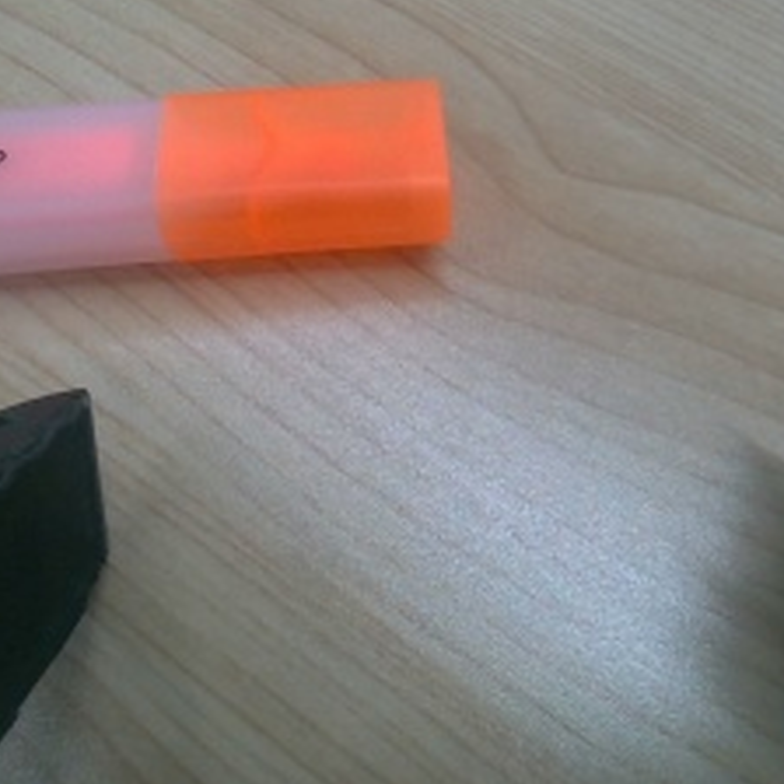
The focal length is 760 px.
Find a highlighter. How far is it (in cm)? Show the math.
Position in the image: (50, 194)
Opposite edges: (40, 110), (51, 267)
Apparent size = sqrt((51 - 40)^2 + (267 - 110)^2) = 157 px
Actual size ≈ 2.3 cm
Depth = focal length * actual size / apparent size = 760 * 2.3 / 157 = 11.1 cm
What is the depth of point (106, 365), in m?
0.109
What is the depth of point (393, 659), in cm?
9.3
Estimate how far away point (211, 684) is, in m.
0.092
